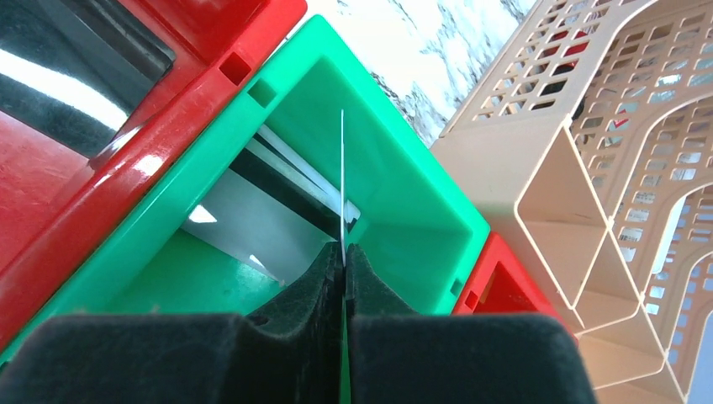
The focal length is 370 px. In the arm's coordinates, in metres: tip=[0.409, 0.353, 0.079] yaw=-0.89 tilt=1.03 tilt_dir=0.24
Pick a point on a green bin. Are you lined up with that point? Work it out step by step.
Green bin: at (404, 202)
Spot straight below the gripper: (289, 241)
Offset right in the image ≈ 0.039 m
Offset up in the image ≈ 0.020 m
Image right, in the arm's axes = (cos(yaw), sin(yaw)) = (cos(-0.89), sin(-0.89)) = (0.629, -0.777)
Image up, in the arm's axes = (-sin(yaw), cos(yaw)) = (0.777, 0.629)
Move = offset right × image right + offset up × image up = 0.039 × (0.629, -0.777) + 0.020 × (0.777, 0.629) = (0.040, -0.018) m
New position = tip + move = (0.409, 0.353) + (0.040, -0.018) = (0.449, 0.335) m
Length of the move = √(0.040² + (-0.018)²) = 0.044 m
Lined up (within 0.02 m)? 0.044 ≥ 0.02, so no
